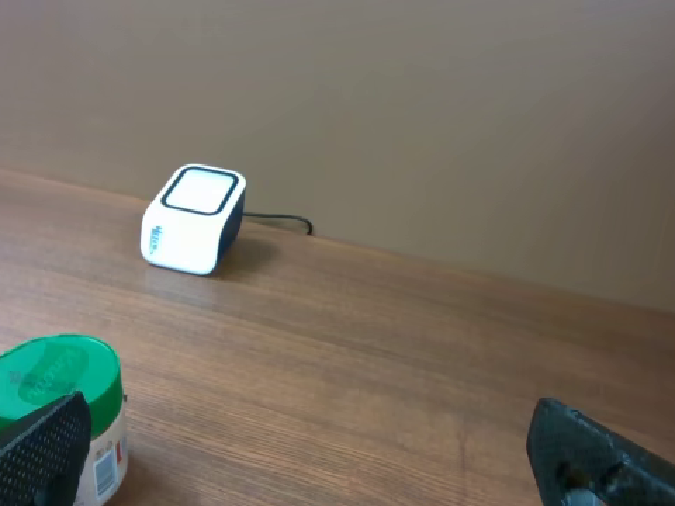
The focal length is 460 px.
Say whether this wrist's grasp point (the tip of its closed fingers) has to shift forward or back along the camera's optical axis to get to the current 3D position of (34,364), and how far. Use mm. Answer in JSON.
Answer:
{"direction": "forward", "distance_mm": 130}

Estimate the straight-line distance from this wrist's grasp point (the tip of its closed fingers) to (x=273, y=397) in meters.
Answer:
0.28

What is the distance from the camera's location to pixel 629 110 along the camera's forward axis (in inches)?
20.77

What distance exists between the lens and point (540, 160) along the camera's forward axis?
1.854 ft

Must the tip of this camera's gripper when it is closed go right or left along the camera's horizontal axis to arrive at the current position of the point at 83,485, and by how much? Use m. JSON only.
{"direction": "left", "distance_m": 0.124}

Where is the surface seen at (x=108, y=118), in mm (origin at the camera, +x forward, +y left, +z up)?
(626, 325, 191)

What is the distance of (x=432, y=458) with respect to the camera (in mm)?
330

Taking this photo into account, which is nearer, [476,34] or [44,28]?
[476,34]

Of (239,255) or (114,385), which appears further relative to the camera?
(239,255)

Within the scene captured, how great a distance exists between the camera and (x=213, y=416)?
32.6 centimetres

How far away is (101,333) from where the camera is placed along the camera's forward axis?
383 mm

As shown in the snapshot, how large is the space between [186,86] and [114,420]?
0.48m

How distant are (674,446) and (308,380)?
0.999 feet

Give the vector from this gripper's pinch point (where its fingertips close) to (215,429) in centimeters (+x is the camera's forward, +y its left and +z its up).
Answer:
(22.1, 8.0, -9.0)

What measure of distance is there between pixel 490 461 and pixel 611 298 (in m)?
0.39

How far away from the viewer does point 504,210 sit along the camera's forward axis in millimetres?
597

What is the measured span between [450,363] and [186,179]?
356 millimetres

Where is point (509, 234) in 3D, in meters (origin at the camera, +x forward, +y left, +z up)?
(0.609, -0.223, 0.025)

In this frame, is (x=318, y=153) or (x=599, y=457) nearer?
(x=599, y=457)

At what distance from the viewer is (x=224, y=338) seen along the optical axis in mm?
410

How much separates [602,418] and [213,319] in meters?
0.36

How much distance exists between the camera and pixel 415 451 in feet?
1.09

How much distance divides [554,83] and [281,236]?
37.7 cm

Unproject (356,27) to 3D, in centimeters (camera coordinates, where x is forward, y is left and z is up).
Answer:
(53.3, -2.2, 26.4)

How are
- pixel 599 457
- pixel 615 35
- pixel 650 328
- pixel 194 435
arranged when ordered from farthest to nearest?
pixel 650 328
pixel 615 35
pixel 194 435
pixel 599 457

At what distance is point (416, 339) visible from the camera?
1.522ft

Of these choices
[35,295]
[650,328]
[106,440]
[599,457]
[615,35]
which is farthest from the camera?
[650,328]
